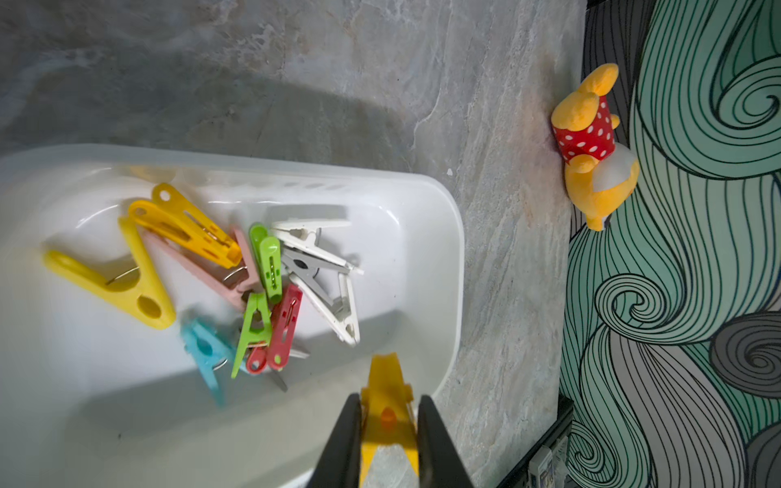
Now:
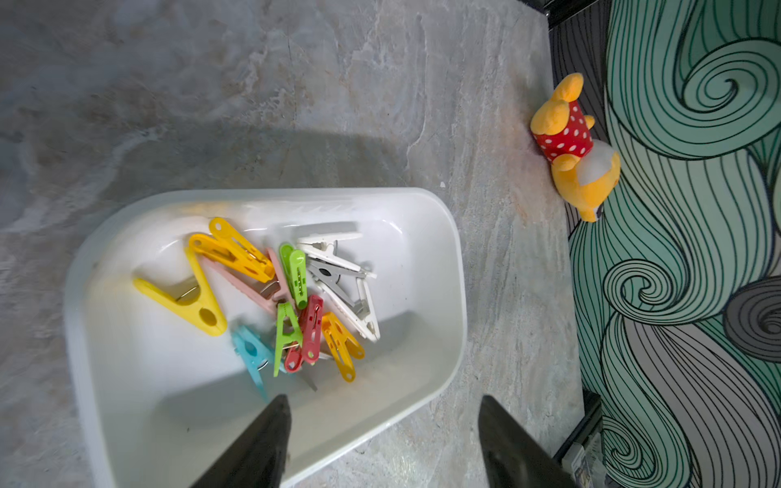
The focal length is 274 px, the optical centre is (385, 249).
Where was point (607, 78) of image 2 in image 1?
[640, 75]
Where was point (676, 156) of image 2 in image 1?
[697, 172]
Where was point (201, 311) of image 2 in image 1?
[141, 300]
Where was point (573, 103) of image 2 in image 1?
[602, 98]
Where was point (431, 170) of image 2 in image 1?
[439, 154]
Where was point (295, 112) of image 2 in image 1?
[284, 59]
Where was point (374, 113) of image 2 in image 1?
[381, 76]
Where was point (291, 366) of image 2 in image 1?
[254, 367]
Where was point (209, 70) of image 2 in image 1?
out of view
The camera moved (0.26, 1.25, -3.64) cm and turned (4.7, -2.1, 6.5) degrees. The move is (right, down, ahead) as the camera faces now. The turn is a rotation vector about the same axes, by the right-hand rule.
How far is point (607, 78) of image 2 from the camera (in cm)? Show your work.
In image 1: (640, 75)
Lens distortion: small, but non-square pixels can throw off triangulation
Estimated depth: about 48.8 cm
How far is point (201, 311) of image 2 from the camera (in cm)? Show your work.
In image 1: (141, 300)
Lens distortion: small
Corrected for the turn = (141, 300) rotated by (-4.7, 2.1, -6.5) degrees = (162, 348)
Disparity in x = 162 - 201 = -39 px
Pixels from centre = 162 - 385 = -223 px
Depth = (focal length * move right - pixels from centre * move ahead) / disparity = (274 * 0.26 - (-223) * (-3.64)) / (-39) = (71.24 - 811.72) / (-39) = -740.48 / (-39) = 19.0 cm
